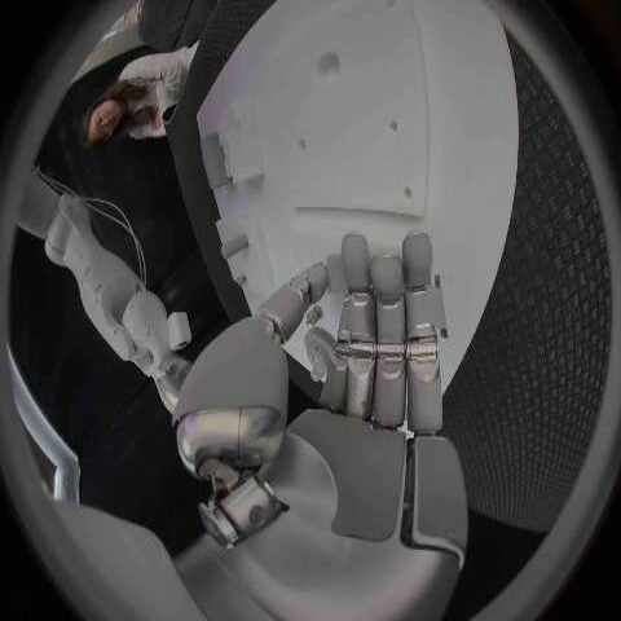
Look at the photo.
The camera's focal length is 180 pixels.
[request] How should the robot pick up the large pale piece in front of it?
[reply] Gently, by a firm edge.
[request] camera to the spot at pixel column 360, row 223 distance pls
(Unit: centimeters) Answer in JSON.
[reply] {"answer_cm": 12.0}
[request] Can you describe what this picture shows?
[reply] A grey robotic hand with jointed fingers is held in front of a large white panel, with a white robot arm and a person with long hair off to the left.
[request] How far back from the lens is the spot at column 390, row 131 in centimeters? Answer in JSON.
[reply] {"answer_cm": 7.1}
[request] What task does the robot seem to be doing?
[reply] Reaching toward a large white panel.
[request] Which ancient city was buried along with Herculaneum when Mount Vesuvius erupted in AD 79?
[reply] The city of Pompeii was buried in that eruption.
